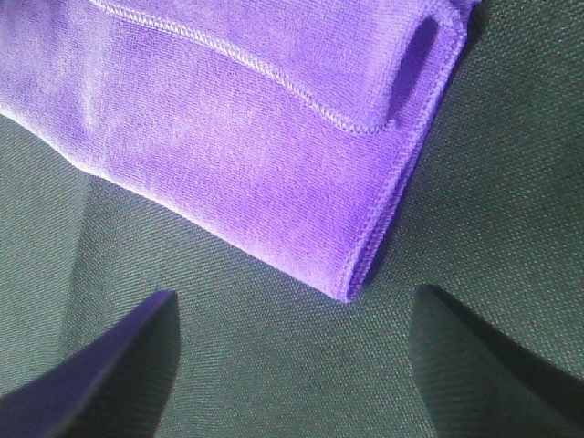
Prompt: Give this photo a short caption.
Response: Purple cloth below a robot gripper

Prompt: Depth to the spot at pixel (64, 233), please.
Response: Roughly 300 millimetres.

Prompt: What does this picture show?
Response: A folded purple cloth with stitched edges lies on a dark woven surface, with two blurry dark gripper fingers at the bottom of the view.

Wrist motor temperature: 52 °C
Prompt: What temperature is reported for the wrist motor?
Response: 52 °C

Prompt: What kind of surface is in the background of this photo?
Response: It is a dark, greenish-grey surface with a woven, fabric-like texture.

